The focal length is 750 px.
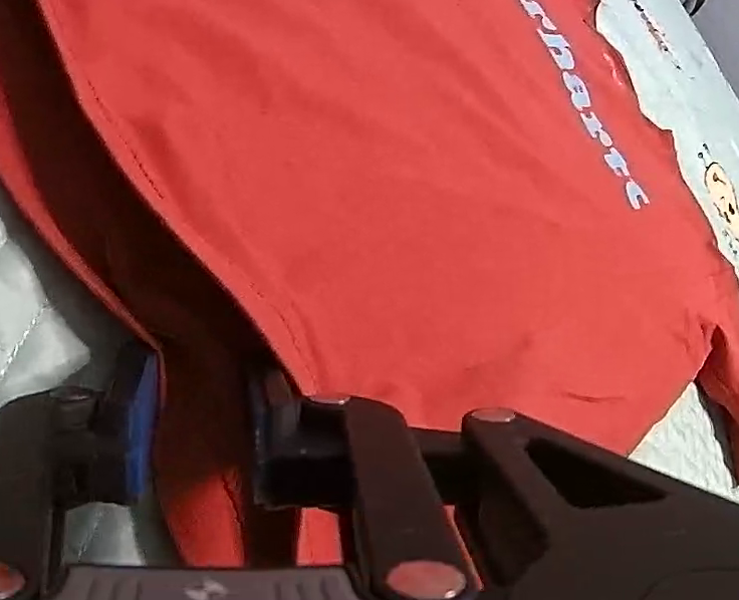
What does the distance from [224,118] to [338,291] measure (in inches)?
2.38

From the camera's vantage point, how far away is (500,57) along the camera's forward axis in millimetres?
409

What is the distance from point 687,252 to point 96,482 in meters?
0.52

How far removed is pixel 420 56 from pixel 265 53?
0.11 m

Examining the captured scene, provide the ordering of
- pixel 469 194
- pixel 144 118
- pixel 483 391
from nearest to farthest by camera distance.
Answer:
pixel 144 118 < pixel 483 391 < pixel 469 194

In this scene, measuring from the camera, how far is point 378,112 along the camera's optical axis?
0.910 feet

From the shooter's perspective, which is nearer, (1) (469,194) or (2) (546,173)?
(1) (469,194)

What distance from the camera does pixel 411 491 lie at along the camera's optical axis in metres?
0.08

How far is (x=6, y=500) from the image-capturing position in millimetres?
69

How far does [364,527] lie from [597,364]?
27.7 centimetres

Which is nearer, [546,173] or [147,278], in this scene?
[147,278]

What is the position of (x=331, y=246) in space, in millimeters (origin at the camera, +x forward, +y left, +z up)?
(224, 11, 16)

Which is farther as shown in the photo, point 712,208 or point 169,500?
point 712,208

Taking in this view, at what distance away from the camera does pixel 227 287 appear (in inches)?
6.04

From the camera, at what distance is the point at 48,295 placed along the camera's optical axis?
0.508 feet

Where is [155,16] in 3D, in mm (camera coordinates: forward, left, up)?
(205, 62, 84)

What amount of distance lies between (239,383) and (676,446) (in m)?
0.31

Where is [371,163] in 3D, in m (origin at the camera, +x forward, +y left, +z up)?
(0.259, -0.001, 0.047)

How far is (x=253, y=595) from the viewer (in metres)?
0.06

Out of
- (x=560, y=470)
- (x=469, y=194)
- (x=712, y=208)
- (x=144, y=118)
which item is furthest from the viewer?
(x=712, y=208)

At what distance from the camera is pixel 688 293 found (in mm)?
479

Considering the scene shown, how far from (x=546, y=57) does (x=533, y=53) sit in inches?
0.93

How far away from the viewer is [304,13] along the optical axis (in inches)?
10.52
